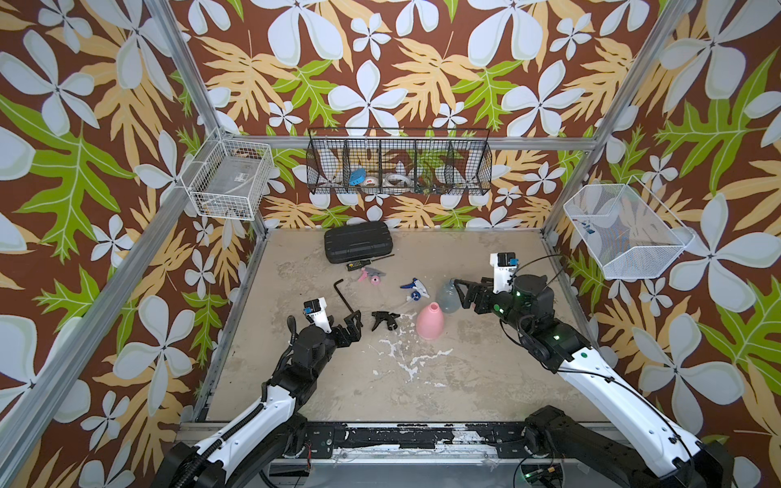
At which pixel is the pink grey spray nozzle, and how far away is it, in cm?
(375, 275), 106.9 cm
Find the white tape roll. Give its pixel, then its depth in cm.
(398, 179), 100.5 cm
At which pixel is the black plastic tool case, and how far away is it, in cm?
(362, 240), 111.4 cm
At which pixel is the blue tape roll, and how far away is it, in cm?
(356, 176), 98.9 cm
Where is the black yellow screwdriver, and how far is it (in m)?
(357, 264), 1.097 m
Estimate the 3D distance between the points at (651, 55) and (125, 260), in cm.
131.6
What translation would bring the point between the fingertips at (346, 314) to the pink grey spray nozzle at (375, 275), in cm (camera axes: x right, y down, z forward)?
7.1, -9.9, 22.5
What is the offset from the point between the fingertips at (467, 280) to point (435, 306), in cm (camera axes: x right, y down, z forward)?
-6.8, 8.1, 9.4
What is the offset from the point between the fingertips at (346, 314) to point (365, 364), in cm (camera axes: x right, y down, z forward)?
5.1, 16.3, 6.0
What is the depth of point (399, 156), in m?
0.981
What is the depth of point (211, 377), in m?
0.906
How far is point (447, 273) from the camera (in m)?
1.098
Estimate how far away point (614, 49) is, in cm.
77.4
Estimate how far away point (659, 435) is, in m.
0.416
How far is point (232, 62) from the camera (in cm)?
79.4
